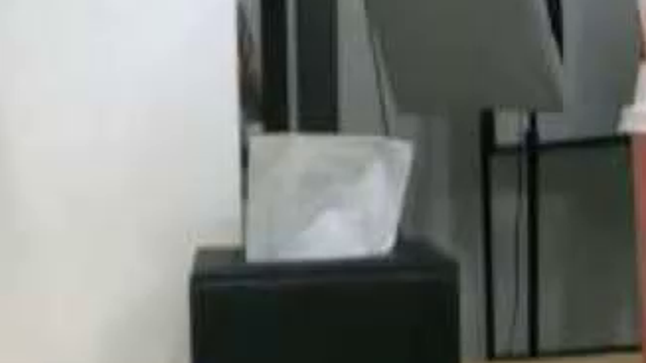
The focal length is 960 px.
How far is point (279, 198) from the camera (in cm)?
72.5
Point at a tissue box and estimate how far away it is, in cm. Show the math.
Position in the image: (301, 344)
Edges: (191, 345), (460, 332)
Span in the image = sqrt((460 - 191)**2 + (345 - 332)**2) = 269 px
Actual span ~ 19.3 cm
Depth = focal length * actual span / span in the image = 960 * 19.3 / 269 = 68.9 cm
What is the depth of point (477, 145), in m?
2.725
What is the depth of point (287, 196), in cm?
72.5
